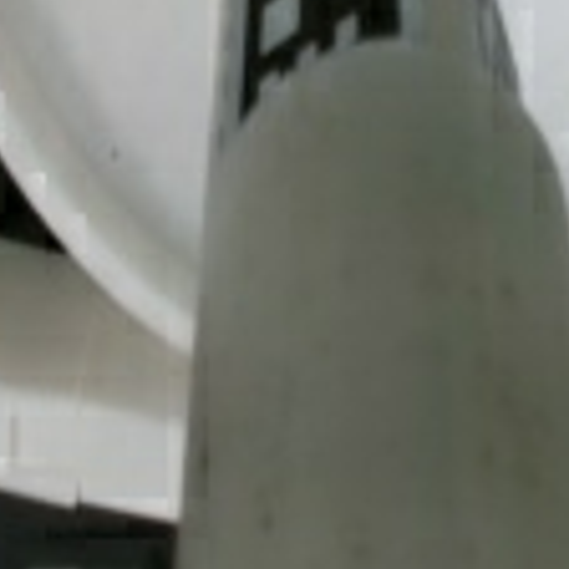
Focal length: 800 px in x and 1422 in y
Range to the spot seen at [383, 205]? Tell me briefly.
I'd estimate 7.9 cm.
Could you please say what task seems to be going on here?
Unclear from this photo
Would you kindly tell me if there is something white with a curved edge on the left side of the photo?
Yes, there is something white with a curved edge on the left.
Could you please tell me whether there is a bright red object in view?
No, there isn't a bright red object in view.
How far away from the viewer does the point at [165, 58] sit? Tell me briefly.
Close to 19.1 cm.
